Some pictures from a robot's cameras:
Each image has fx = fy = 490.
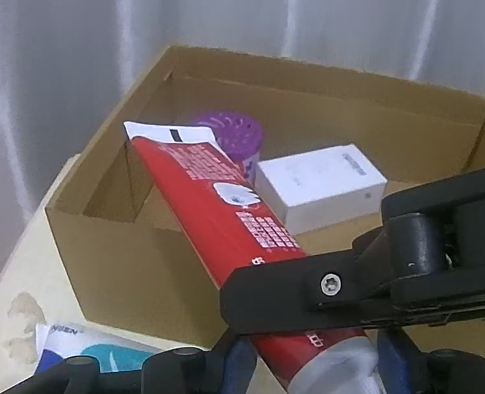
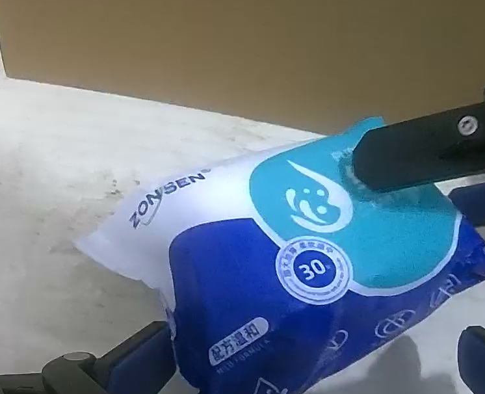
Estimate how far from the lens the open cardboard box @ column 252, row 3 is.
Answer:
about 18.7 centimeters
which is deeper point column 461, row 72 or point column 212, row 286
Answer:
point column 461, row 72
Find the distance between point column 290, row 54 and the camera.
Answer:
about 20.2 centimeters
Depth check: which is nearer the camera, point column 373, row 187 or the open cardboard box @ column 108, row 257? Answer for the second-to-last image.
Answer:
the open cardboard box @ column 108, row 257
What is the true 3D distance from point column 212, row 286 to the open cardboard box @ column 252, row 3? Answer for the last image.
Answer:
about 12.4 centimeters
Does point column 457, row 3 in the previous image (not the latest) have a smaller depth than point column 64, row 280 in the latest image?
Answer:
nope
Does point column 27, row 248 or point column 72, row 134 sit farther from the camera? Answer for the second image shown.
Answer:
point column 72, row 134
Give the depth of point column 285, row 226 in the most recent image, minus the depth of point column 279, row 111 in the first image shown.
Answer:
-28.6 centimeters
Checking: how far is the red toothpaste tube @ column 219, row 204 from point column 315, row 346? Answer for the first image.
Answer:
about 5.5 centimeters
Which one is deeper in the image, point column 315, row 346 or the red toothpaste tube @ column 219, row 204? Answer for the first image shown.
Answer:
the red toothpaste tube @ column 219, row 204
